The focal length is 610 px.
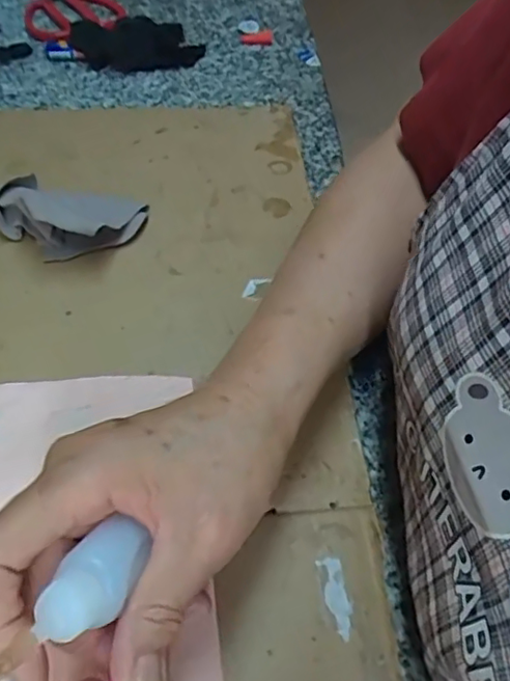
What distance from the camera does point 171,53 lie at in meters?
0.52

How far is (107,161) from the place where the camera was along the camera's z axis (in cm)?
42.5

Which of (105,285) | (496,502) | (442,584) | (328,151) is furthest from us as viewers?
(328,151)

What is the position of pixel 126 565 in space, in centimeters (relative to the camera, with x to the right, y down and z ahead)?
(-4.1, 7.2, 19.7)

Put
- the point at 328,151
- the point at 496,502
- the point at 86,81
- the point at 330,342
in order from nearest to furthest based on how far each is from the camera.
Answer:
the point at 496,502, the point at 330,342, the point at 328,151, the point at 86,81

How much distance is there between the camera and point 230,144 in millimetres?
453

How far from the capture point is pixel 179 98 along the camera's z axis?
19.83 inches

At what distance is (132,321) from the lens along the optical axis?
34.2 cm

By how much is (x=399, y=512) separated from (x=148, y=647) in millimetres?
140

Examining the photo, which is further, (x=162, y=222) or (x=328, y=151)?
(x=328, y=151)

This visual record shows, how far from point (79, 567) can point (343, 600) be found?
0.405 ft

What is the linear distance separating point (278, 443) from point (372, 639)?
0.09 metres

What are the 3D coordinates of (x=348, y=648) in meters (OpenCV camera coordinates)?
(0.037, 0.122, 0.249)

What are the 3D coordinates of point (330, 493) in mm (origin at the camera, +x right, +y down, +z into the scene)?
(35, 72, 290)

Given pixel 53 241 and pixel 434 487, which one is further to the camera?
pixel 53 241

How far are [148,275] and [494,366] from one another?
222 millimetres

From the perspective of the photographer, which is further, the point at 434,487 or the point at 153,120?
the point at 153,120

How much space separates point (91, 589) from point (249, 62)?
1.611ft

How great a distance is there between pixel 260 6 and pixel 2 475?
544mm

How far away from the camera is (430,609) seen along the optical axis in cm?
21.9

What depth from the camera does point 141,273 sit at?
14.21 inches

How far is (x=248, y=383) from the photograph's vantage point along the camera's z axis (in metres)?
0.24

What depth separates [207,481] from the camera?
208 millimetres
